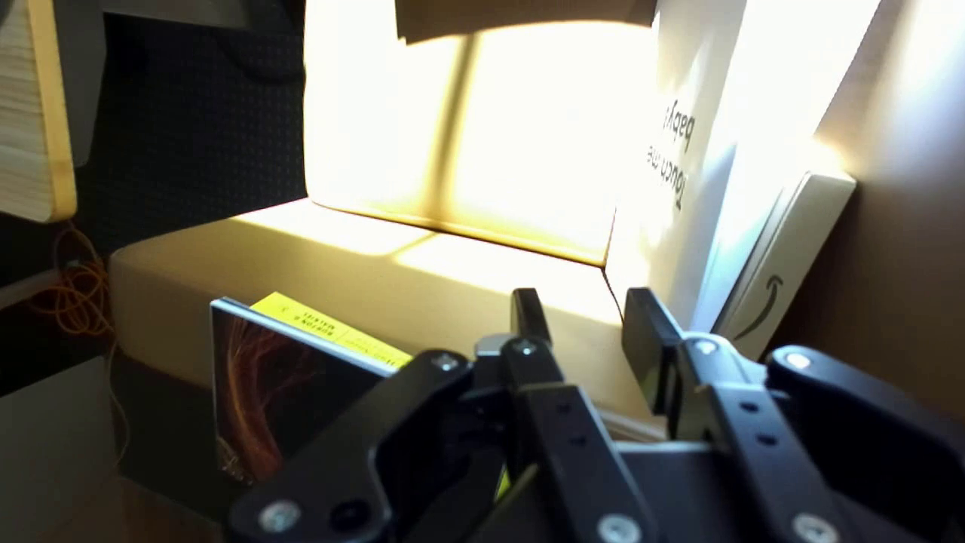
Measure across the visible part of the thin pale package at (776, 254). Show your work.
Actual span ≈ 3.2 cm
Endpoints: (757, 243), (808, 272)
Span in pixels = sqrt((808 - 757)^2 + (272 - 243)^2) = 59 px
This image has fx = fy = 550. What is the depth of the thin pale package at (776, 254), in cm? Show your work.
Distance = focal length * actual span / span in pixels = 550 * 3.2 / 59 = 29.8 cm
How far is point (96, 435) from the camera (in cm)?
167.1
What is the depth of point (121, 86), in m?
1.247
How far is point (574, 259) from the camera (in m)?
0.602
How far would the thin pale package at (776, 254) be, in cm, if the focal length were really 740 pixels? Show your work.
Distance = focal length * actual span / span in pixels = 740 * 3.2 / 59 = 40.1 cm
